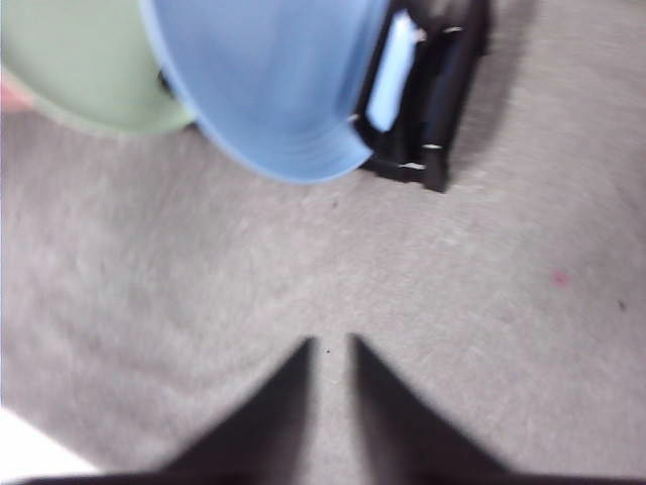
Input: Depth estimate for the blue plate @ [274, 81], please.
Output: The blue plate @ [274, 81] sits about 27.9 centimeters away.
Input: Give the depth of the surface at [442, 409] relative to the camera.
Output: Maybe 29.2 centimeters.
Input: Distance of the surface at [252, 225] from the lens?
Output: Estimated at 35.4 centimeters.
Input: Distance of the surface at [210, 229] from the lens?
Output: Estimated at 36.3 centimeters.
Input: At what distance from the camera does the surface at [39, 32] appear?
Output: 29.8 centimeters, roughly.
